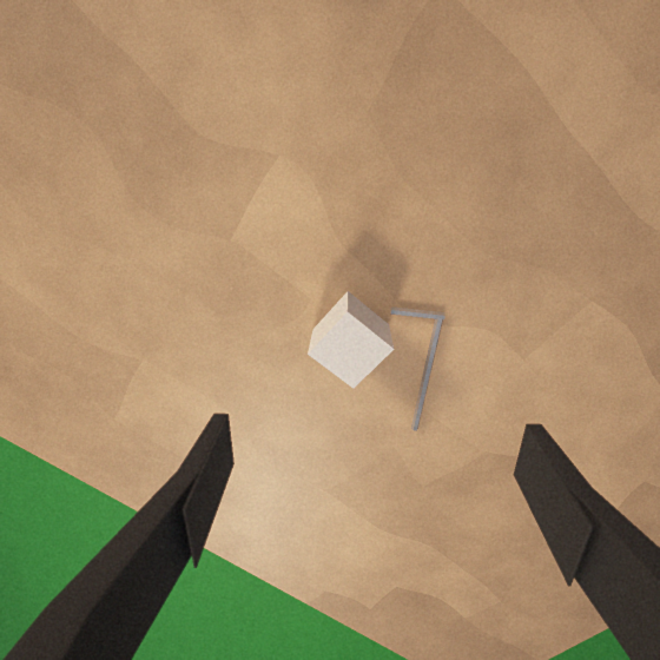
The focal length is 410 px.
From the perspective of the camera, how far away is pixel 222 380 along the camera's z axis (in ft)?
0.896

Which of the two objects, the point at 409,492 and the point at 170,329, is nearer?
the point at 170,329

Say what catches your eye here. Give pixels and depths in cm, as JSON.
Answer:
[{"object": "block", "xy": [350, 341], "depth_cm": 22.0}, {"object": "hex key", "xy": [429, 357], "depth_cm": 25.4}]

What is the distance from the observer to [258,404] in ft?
0.918

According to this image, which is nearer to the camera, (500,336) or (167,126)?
(167,126)

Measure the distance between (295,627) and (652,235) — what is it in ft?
6.292

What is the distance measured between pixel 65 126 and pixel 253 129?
9.9 centimetres

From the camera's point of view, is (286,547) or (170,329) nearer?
(170,329)

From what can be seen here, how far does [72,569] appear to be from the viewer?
5.143 feet

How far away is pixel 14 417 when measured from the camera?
295 millimetres

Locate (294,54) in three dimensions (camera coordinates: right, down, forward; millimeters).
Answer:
(-17, -131, 196)

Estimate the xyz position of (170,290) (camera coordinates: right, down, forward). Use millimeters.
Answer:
(-97, -24, 249)

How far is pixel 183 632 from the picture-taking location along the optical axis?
169.8 centimetres

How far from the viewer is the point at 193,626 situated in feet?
5.504

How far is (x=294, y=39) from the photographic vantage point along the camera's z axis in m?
0.193

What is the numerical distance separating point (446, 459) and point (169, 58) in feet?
0.950

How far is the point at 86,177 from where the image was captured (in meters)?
0.224

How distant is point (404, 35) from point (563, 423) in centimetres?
24.7
